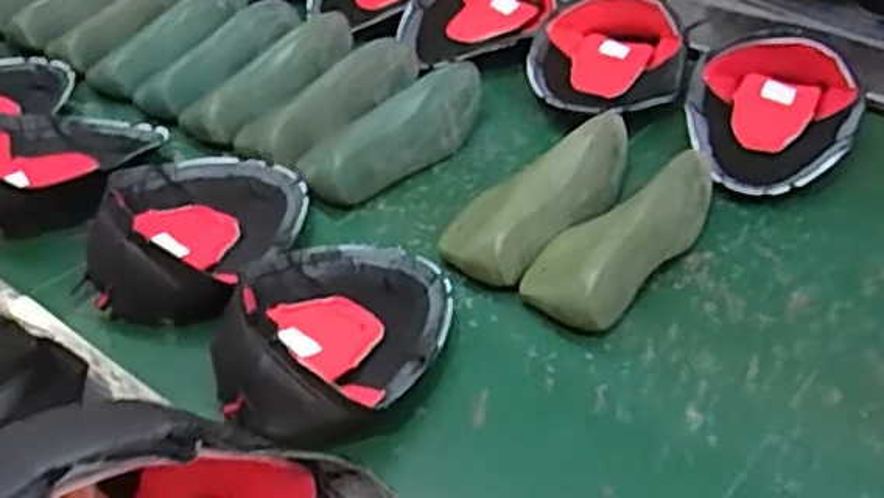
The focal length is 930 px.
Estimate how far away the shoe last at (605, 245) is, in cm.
87.5
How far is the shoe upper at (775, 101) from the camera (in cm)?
102.1
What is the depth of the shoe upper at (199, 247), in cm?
90.5
